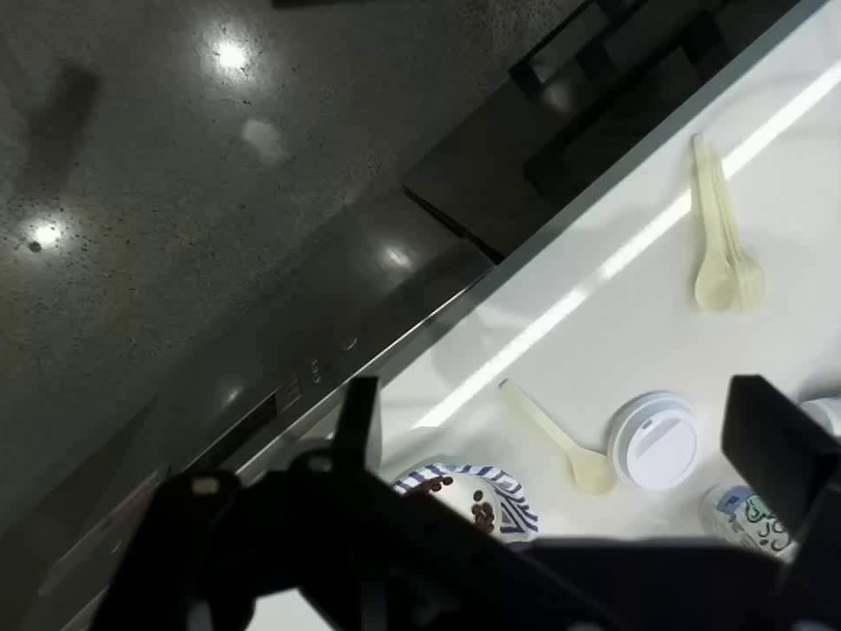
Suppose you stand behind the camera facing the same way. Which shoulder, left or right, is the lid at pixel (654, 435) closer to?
right

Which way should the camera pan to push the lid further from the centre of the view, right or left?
left

